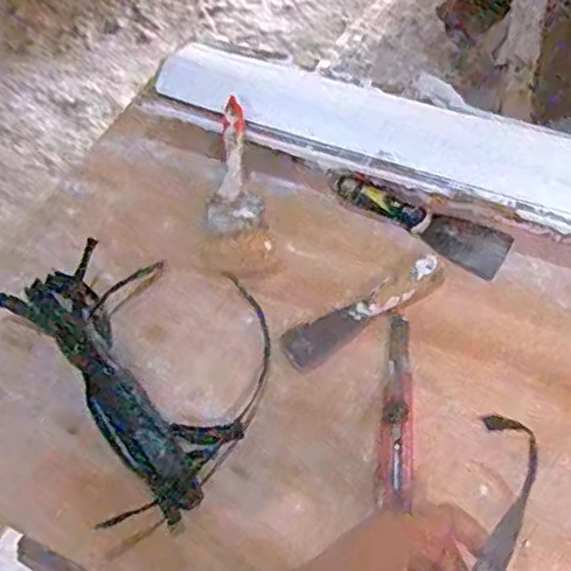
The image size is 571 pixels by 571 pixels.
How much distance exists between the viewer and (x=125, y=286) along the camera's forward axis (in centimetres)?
67.6

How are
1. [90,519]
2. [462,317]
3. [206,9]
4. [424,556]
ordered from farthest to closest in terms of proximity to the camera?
[206,9] → [462,317] → [90,519] → [424,556]

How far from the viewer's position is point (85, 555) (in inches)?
21.48

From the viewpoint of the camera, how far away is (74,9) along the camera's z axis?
2359mm

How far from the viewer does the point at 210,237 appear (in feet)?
2.261

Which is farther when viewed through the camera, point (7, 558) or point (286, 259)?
point (7, 558)

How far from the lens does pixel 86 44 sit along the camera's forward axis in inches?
88.20

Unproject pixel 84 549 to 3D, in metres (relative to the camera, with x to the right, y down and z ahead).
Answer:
(-0.161, 0.215, 0.546)

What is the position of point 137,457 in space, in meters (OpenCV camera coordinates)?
(-0.126, 0.149, 0.577)

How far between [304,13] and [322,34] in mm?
115

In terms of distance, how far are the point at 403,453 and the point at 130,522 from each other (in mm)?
234

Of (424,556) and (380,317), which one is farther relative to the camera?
(380,317)

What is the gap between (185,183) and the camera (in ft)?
2.369

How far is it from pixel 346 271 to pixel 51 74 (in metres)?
1.717

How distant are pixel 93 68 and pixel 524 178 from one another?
1768mm

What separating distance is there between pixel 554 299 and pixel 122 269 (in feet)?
1.448

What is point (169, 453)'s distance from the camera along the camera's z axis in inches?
22.59

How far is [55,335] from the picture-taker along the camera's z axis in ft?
2.161

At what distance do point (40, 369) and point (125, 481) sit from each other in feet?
0.492

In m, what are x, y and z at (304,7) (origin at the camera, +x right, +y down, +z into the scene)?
(0.067, -0.886, 2.137)

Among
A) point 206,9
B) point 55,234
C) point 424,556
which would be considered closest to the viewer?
point 424,556

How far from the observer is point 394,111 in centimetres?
69.9

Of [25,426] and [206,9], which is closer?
[25,426]
